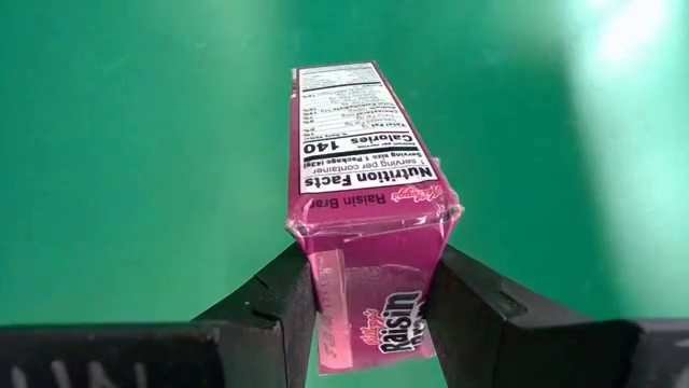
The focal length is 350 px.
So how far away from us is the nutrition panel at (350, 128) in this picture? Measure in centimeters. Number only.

10.7

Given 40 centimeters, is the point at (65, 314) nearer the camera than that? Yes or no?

yes

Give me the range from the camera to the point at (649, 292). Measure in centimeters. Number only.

30.5

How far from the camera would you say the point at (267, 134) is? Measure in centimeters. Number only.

28.0

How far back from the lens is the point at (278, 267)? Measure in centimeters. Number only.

8.0

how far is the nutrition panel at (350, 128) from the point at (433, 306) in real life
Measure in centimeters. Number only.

5.6

